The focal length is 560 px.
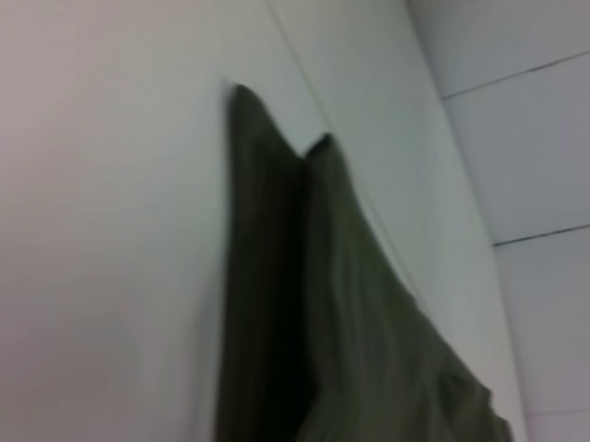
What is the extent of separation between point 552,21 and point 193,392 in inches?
35.25

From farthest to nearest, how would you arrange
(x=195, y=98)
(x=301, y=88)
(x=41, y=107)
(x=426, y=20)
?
1. (x=426, y=20)
2. (x=301, y=88)
3. (x=195, y=98)
4. (x=41, y=107)

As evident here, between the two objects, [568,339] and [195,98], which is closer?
[195,98]

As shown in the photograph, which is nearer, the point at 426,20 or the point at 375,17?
the point at 375,17

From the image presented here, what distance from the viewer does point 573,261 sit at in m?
1.110

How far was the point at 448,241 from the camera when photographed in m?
0.698

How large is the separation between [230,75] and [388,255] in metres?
0.223

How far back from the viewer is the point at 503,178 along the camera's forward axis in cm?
108.5

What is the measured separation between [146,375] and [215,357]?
3.6 centimetres

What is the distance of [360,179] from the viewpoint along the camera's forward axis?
0.420m

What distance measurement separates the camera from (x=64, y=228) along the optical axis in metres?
0.148

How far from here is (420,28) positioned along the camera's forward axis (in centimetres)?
89.8

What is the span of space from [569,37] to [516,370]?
577 millimetres

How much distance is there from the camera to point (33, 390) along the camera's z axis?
128 millimetres

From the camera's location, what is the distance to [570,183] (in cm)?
107.7

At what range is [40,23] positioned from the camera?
160 millimetres

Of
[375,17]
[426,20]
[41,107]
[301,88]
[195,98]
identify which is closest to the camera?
[41,107]

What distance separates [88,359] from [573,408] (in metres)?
0.993

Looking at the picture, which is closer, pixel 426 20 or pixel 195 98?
pixel 195 98

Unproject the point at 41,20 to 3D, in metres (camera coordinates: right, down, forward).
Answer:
(-0.070, -0.058, 0.161)

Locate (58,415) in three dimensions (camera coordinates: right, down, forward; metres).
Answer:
(-0.054, 0.045, 0.132)

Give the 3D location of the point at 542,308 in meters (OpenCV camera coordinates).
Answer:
(0.483, 0.161, 1.079)

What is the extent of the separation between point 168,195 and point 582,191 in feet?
3.545
